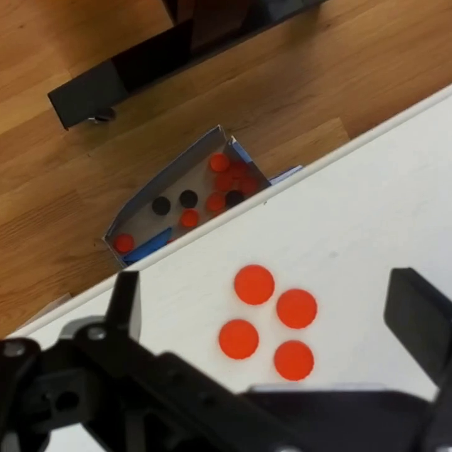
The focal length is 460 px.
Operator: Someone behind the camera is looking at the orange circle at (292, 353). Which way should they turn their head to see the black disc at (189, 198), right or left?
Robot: left
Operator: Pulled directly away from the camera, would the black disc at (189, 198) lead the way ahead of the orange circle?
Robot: yes
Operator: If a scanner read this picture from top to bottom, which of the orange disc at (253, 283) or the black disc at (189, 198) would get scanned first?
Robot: the black disc
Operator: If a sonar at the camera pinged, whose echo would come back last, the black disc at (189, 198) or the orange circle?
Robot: the black disc
